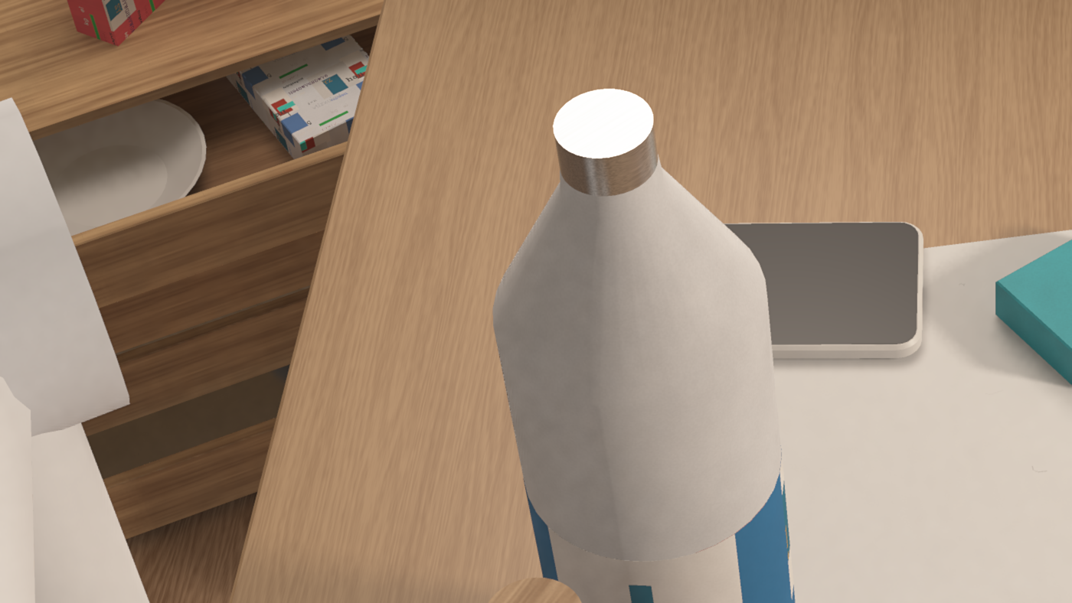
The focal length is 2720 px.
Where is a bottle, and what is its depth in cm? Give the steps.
Position in the image: (642, 379)
Endpoints: (500, 364), (770, 339)
Apparent size = sqrt((770 - 500)**2 + (364 - 339)**2) = 271 px
Physical size ~ 8.6 cm
Depth = focal length * physical size / apparent size = 2720 * 8.6 / 271 = 86.3 cm
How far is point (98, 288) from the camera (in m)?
2.004
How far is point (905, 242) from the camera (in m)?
1.183
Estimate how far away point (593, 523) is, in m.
0.887
